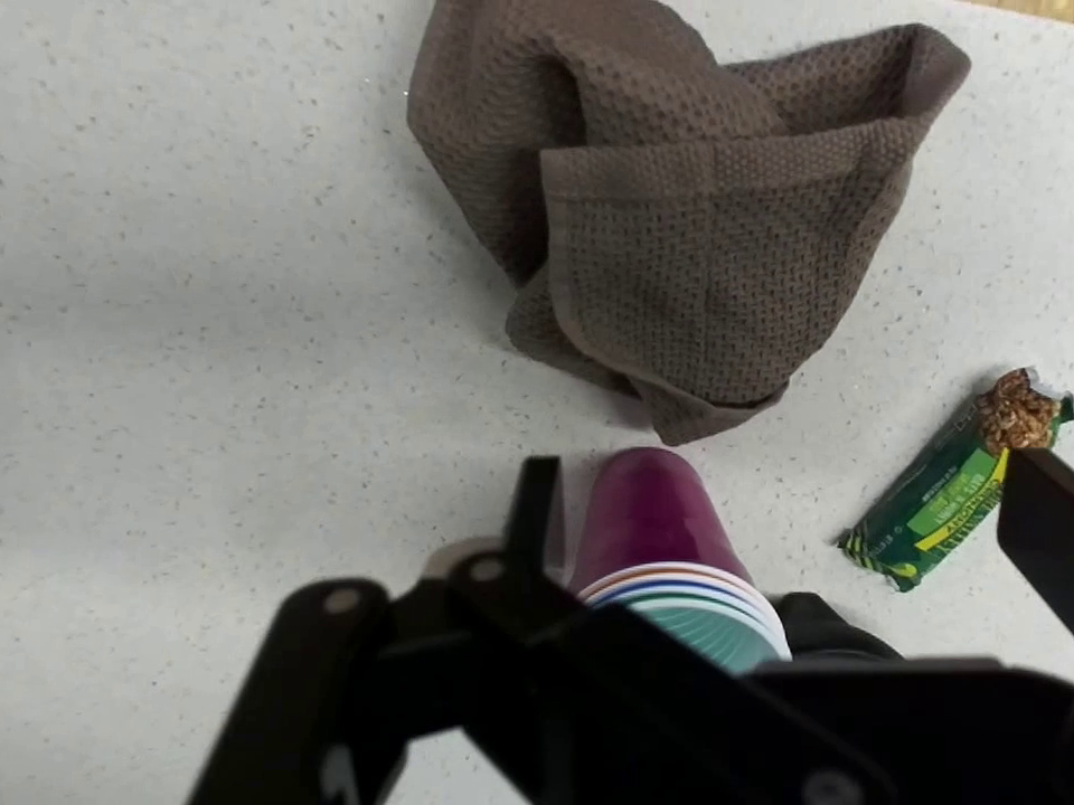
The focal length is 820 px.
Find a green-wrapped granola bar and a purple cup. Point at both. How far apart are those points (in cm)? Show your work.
Green-wrapped granola bar: pixel (928, 512), depth ≈ 40.4 cm
Purple cup: pixel (653, 523), depth ≈ 31.8 cm
Gap in the image plane ≈ 13.8 cm
Depth gap = 40.4 - 31.8 = 8.6 cm
Total distance = √(gap in the image plane² + depth gap²) = √(13.8² + 8.6²) = 16.3 cm
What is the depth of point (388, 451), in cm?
40.6
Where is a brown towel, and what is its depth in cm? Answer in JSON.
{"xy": [679, 186], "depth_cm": 28.8}
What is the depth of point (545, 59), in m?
0.28
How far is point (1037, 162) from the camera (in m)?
0.36
